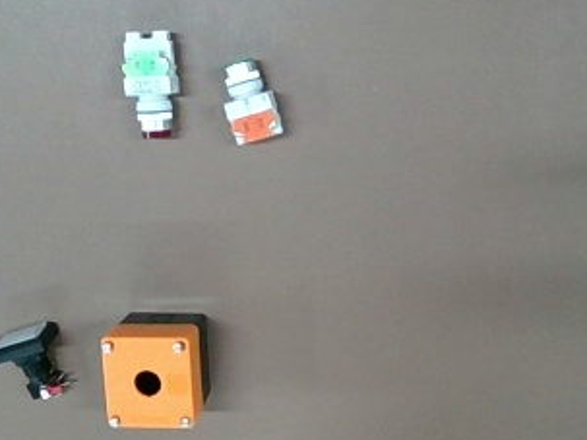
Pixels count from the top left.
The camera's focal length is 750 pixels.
[INFO] the spot at pixel (x=460, y=14) camera distance: 580 millimetres
[INFO] the spot at pixel (x=409, y=31) camera depth: 587 millimetres
[INFO] the spot at pixel (x=270, y=173) camera range: 623 millimetres
